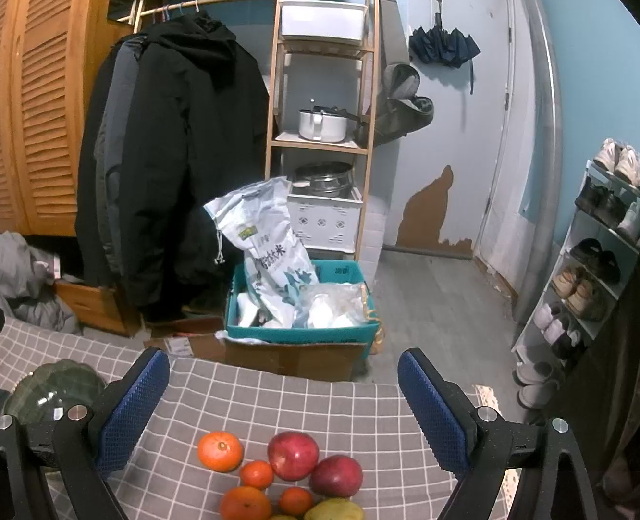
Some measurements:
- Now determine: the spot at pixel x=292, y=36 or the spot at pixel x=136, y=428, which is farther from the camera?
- the spot at pixel x=292, y=36
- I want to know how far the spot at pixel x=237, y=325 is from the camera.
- roughly 0.670 m
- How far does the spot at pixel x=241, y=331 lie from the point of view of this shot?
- roughly 0.615 m
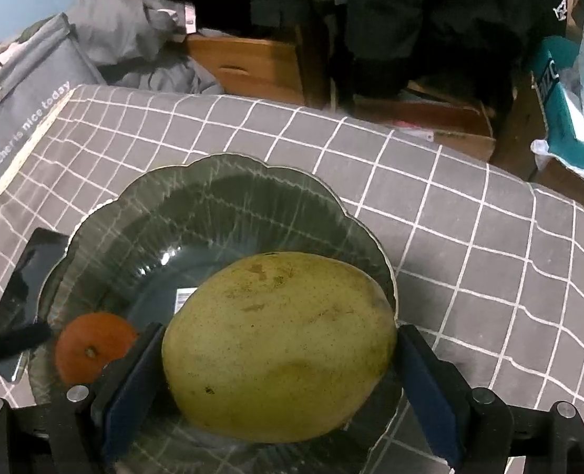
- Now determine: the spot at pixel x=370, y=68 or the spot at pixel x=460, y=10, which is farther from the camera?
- the spot at pixel x=370, y=68
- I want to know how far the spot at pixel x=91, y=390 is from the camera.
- roughly 0.068 m
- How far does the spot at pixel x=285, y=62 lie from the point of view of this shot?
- roughly 0.627 m
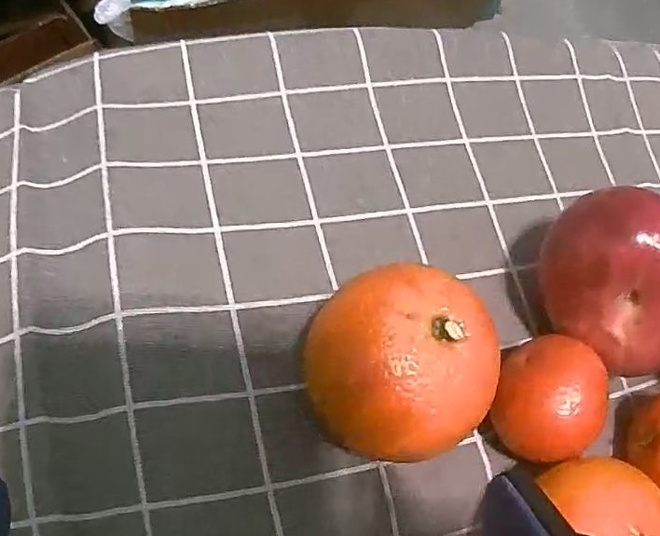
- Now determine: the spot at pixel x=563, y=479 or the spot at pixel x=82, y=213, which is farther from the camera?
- the spot at pixel x=82, y=213
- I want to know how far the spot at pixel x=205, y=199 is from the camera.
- roughly 0.218 m
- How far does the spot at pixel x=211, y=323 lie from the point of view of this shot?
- roughly 0.195 m
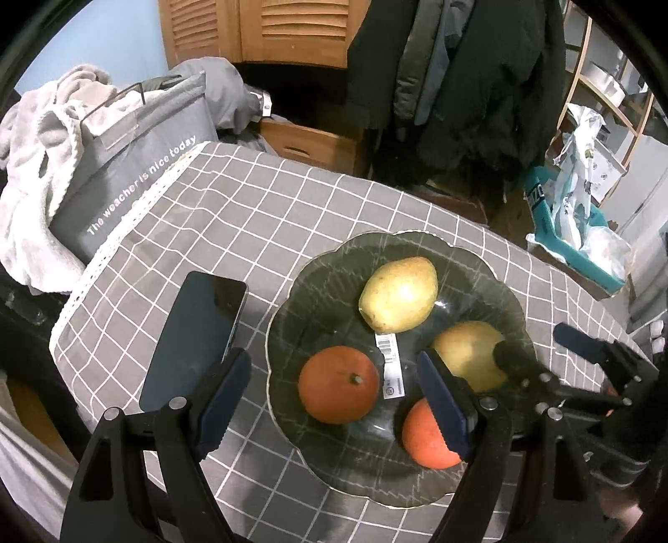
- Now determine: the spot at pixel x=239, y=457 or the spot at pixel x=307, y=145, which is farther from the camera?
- the spot at pixel x=307, y=145
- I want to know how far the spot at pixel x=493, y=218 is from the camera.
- roughly 0.597 m
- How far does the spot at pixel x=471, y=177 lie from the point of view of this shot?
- roughly 0.735 m
